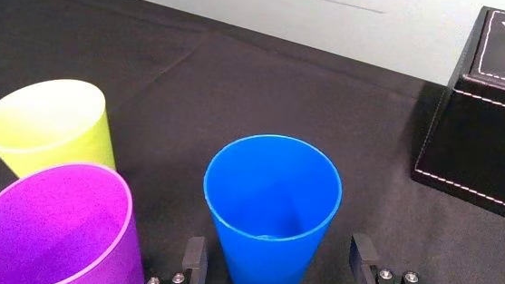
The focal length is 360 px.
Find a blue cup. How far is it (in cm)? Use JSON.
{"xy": [272, 216], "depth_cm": 22.5}
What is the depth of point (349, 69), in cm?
38.9
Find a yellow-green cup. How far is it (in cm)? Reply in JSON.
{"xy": [46, 125], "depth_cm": 22.8}
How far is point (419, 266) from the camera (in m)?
0.223
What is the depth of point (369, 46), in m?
0.654
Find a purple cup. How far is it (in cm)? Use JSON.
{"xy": [55, 247], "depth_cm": 18.9}
